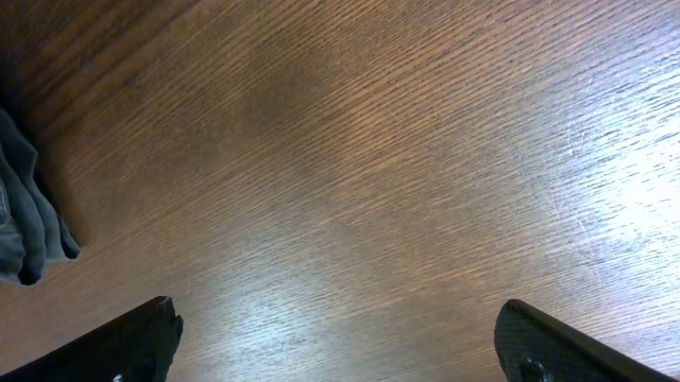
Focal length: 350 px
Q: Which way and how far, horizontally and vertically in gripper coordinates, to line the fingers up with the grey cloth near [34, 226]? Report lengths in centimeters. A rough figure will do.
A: left 20 cm / down 4 cm
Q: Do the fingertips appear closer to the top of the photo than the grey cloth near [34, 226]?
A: no
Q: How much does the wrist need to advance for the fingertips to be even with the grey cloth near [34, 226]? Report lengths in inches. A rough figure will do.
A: 5 in
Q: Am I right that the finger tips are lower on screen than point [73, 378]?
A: no
